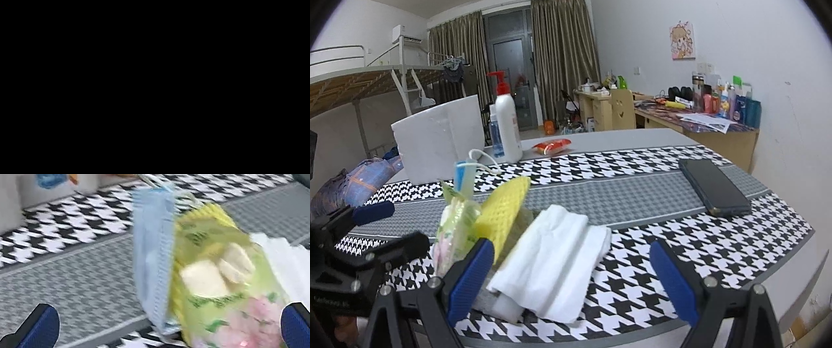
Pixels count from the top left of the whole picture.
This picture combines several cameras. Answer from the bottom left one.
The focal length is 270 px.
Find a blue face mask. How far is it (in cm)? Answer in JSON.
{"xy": [151, 254], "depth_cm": 17.9}
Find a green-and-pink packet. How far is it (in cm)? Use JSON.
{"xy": [228, 315], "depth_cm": 13.1}
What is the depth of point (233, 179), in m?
0.414
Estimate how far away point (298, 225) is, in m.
0.304
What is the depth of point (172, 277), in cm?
16.4
